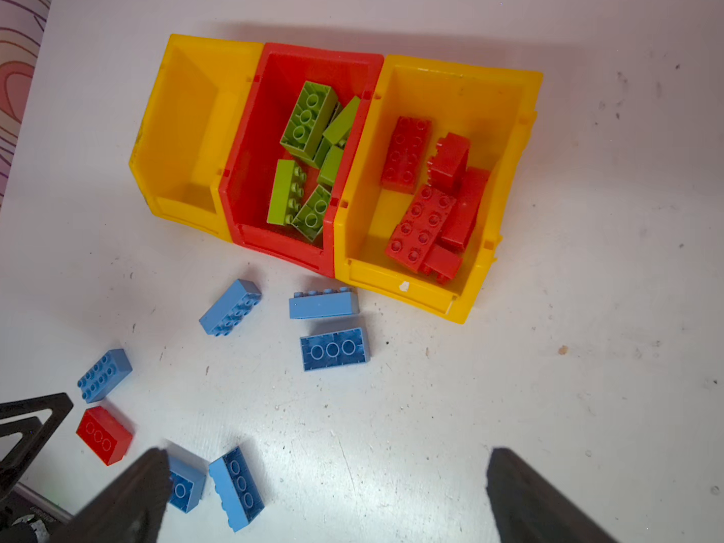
Prompt: Judging by the camera image, is 'the gripper is not to the right of the light blue lego at column 111, row 368' false or true?
Response: false

Prompt: Suppose a hand presses on the camera-view right side of the light blue lego at column 111, row 368 and shoves it sideways; will the light blue lego at column 111, row 368 go toward the gripper or away from the gripper?
Response: away from the gripper

